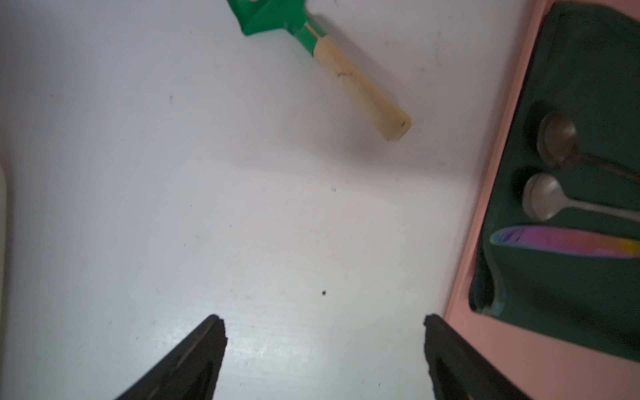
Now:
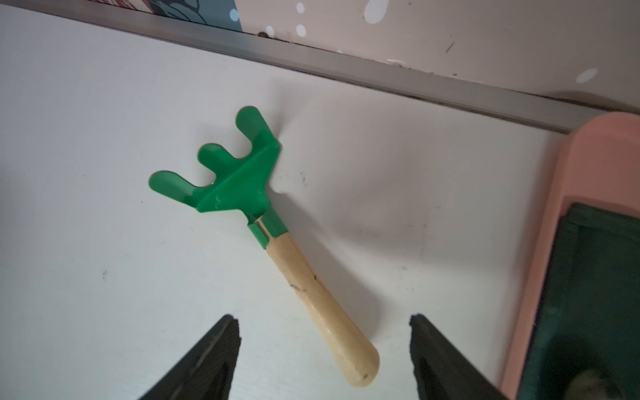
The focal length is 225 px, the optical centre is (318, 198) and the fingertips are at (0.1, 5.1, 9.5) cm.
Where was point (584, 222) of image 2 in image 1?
[564, 9]
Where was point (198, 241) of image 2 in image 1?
[252, 62]
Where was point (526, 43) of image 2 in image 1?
out of view
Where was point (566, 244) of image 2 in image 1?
[549, 29]
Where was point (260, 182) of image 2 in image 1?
[299, 1]
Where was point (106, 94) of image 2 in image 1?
out of view
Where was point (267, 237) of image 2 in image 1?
[315, 37]
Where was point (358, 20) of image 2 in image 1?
out of view
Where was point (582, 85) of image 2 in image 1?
out of view
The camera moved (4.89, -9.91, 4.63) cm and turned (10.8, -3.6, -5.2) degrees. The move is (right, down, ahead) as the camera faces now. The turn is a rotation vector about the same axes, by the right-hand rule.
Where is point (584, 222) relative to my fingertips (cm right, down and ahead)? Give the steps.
In image 1: (564, 9)
Lens distortion: small, but non-square pixels can throw off triangulation
Estimated depth ~ 14.0 cm
Right of the camera = (x - centre x) * depth / focal length = (584 - 318) * 14.0 / 225 = 16.6 cm
Down from the camera = (y - centre y) * depth / focal length = (222 - 198) * 14.0 / 225 = 1.5 cm
From the fingertips = (right, down, depth) - fingertips = (16.6, 1.5, 14.0) - (0.1, 5.1, 9.5) = (16.5, -3.6, 4.5) cm
Is that point where the fingertips would close? no
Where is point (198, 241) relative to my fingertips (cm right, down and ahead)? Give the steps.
In image 1: (252, 62)
Lens distortion: small, but non-square pixels can throw off triangulation
Estimated depth ~ 15.8 cm
Right of the camera ~ -8.5 cm
Down from the camera ~ 2.8 cm
From the fingertips = (right, down, depth) - fingertips = (-8.5, 2.8, 15.8) - (0.1, 5.1, 9.5) = (-8.6, -2.3, 6.3) cm
Is that point where the fingertips would close? no
